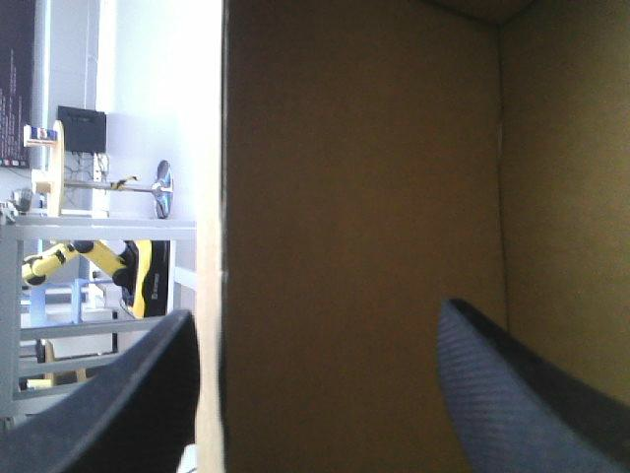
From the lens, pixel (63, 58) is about 2.550 m away.
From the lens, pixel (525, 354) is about 0.090 m away.
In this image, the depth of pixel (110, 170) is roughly 2.545 m.
